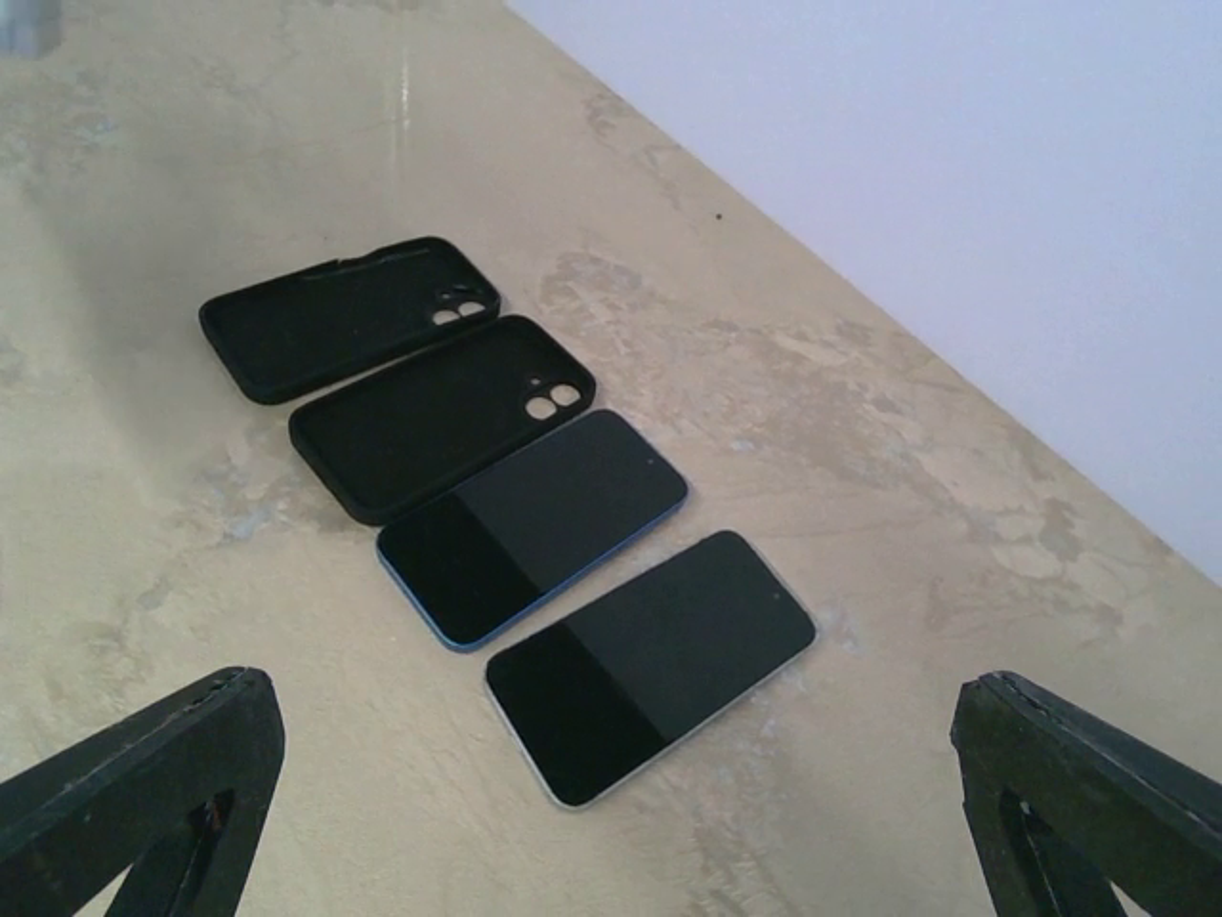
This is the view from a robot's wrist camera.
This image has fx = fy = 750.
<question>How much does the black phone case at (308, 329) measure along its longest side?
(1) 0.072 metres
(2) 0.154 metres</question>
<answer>(2) 0.154 metres</answer>
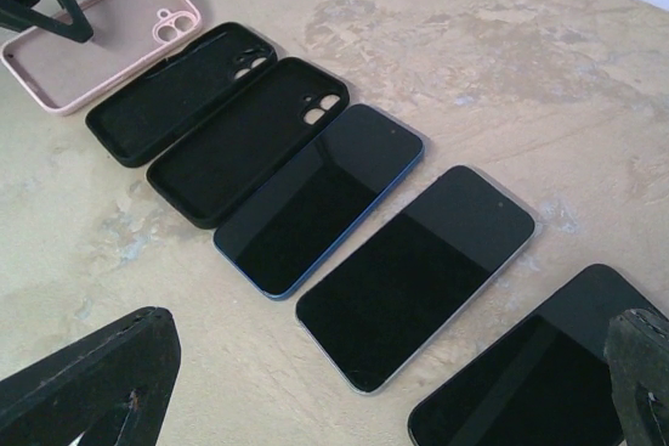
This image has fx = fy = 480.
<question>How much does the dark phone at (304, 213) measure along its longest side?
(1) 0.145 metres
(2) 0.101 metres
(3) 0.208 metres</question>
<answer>(1) 0.145 metres</answer>
